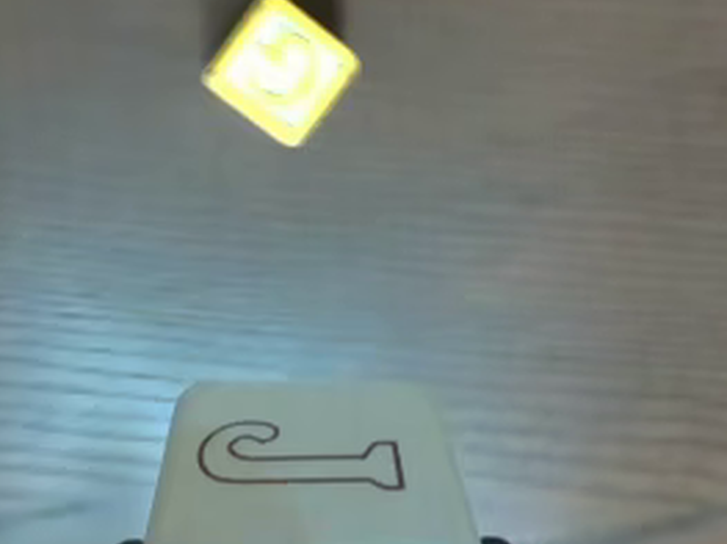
[INFO] the yellow-faced cube est. width (m): 0.031
[INFO] the yellow-faced cube distance from viewpoint (m): 0.238
